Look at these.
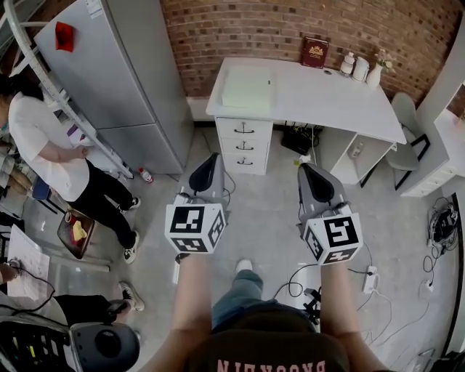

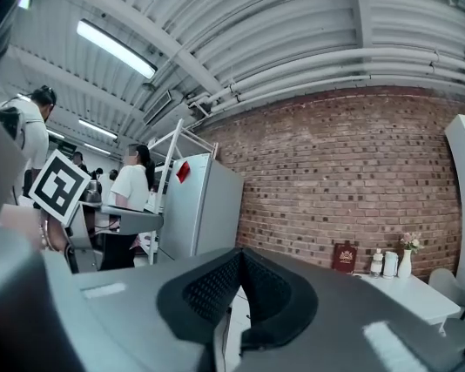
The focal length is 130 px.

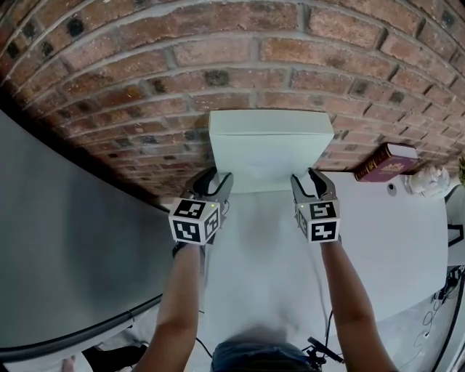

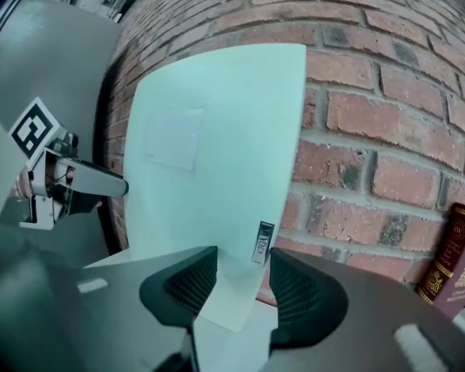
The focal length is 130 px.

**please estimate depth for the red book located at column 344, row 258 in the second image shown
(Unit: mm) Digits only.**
681

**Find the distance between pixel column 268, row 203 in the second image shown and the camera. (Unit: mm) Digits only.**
1205

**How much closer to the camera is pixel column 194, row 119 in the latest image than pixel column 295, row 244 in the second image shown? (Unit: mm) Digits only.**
861

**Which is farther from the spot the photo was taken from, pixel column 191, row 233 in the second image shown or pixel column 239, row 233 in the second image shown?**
pixel column 239, row 233 in the second image shown

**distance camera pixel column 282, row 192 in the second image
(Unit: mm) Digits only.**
1147

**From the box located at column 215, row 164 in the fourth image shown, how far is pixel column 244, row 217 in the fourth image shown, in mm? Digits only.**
47

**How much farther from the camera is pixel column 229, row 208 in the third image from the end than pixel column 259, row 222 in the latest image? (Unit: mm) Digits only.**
1070

